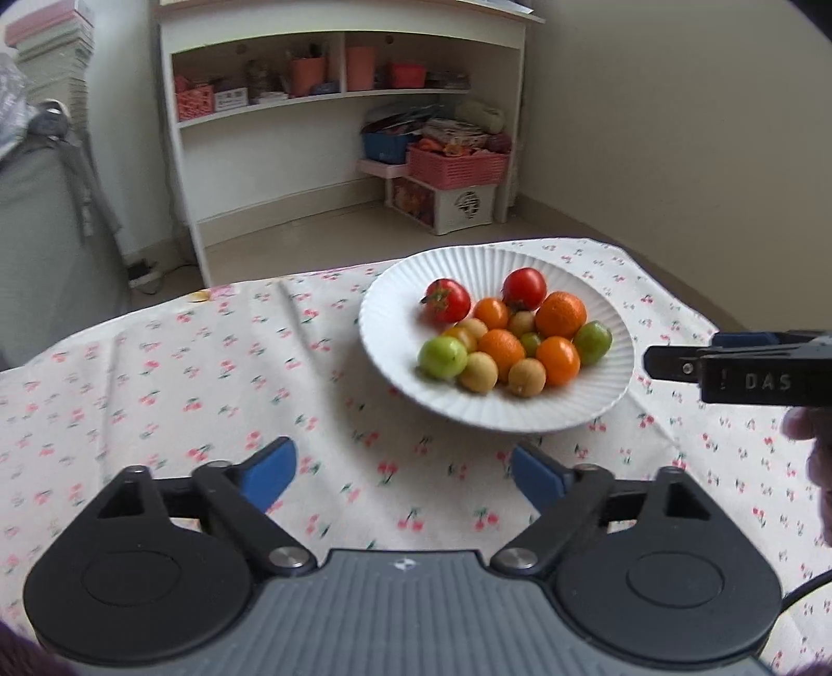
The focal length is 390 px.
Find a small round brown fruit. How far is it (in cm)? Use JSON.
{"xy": [527, 376], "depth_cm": 24.2}
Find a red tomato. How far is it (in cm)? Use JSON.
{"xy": [446, 299], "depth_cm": 28.7}
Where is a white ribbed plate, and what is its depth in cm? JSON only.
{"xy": [394, 334], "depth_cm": 28.0}
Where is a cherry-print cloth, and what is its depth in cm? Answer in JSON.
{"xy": [174, 386], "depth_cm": 27.2}
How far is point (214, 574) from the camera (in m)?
0.051
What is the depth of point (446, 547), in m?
0.197
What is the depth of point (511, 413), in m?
0.230
